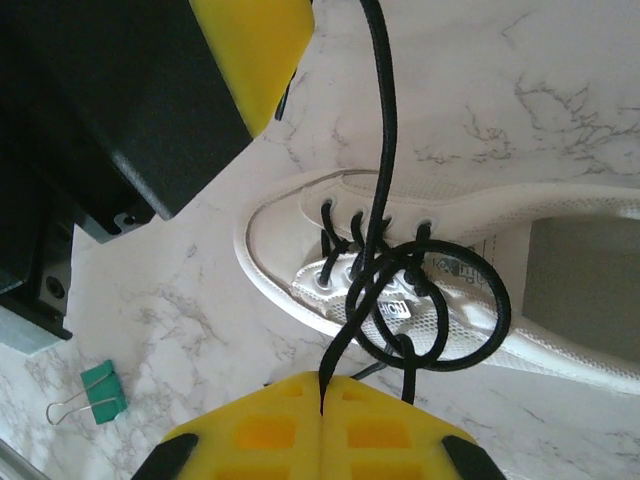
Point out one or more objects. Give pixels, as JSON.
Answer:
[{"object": "lace", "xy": [386, 129]}]

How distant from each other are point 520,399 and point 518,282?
3.22 inches

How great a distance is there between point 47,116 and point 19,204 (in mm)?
20

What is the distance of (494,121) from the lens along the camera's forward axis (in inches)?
7.53

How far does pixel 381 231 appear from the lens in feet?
0.453

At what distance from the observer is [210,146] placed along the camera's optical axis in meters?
0.097

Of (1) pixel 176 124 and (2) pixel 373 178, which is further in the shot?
(2) pixel 373 178

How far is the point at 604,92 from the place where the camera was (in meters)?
0.167

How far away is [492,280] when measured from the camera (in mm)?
118

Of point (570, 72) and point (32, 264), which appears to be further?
point (570, 72)

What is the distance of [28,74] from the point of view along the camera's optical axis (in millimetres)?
78

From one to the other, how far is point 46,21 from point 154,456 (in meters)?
0.076

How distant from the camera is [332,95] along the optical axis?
0.792 ft

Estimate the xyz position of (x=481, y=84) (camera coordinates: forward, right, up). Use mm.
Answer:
(195, 81, 79)

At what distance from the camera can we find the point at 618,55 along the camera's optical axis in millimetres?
165

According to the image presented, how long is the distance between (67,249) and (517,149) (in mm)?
186

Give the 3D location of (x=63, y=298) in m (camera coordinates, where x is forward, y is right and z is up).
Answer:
(0.093, -0.061, -0.013)

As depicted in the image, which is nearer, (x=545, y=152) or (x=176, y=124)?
(x=176, y=124)
